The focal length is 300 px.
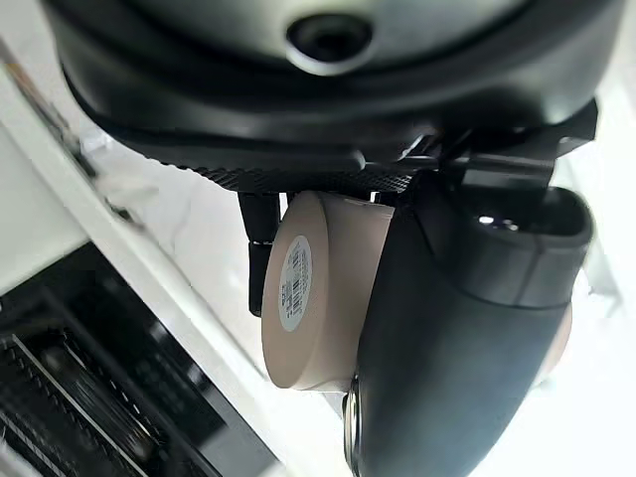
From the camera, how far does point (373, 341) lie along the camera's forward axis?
0.244 ft

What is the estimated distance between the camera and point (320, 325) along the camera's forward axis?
80mm

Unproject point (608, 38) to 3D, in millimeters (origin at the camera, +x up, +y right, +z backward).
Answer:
(29, 38, -41)

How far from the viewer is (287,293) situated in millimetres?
100

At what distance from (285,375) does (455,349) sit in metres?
0.052

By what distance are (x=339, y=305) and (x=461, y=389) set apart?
0.109 feet

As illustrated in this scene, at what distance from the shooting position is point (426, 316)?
6.1 cm

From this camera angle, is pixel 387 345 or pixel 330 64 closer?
pixel 330 64

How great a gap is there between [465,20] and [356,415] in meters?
0.087

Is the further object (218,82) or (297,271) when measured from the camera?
(297,271)

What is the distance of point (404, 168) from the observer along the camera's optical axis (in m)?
0.075

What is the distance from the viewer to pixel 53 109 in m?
0.543

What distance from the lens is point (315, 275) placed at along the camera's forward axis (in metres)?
0.085

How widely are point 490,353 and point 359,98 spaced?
53 mm

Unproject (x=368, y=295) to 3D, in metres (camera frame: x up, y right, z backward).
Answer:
(-0.013, 0.010, -0.082)

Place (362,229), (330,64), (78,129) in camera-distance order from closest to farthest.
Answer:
(330,64)
(362,229)
(78,129)

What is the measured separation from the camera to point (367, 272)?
0.082 metres

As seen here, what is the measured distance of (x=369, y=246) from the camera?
8.5 cm

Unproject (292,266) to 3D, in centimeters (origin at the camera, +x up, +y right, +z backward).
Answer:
(-0.6, -1.3, -9.9)

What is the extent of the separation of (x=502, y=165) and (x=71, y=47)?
0.234ft

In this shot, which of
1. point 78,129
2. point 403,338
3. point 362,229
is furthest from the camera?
point 78,129

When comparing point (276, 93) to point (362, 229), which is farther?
point (362, 229)
